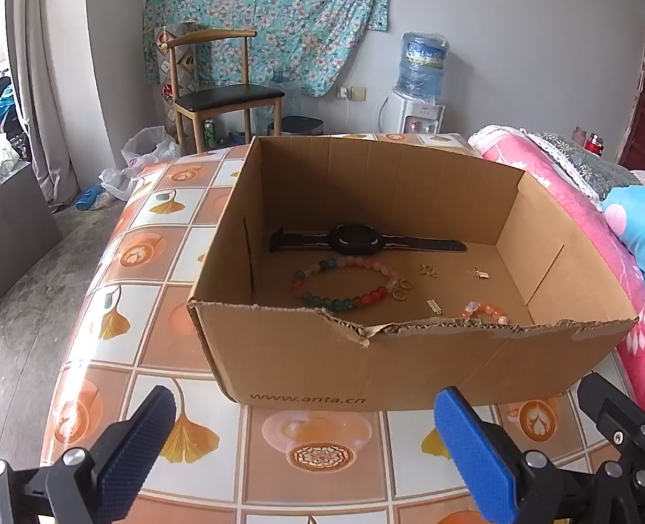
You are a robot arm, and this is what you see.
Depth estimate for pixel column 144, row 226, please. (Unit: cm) Its depth is about 36.5 cm.
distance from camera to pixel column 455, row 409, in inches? Pixel column 455, row 409 sits about 3.5 in away.
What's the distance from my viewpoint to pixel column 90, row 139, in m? Roughly 1.186 m.
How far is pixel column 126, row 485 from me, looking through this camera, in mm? Around 56 mm.
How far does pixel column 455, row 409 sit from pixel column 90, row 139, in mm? ~1722 mm
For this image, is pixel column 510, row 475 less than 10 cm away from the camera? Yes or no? Yes.
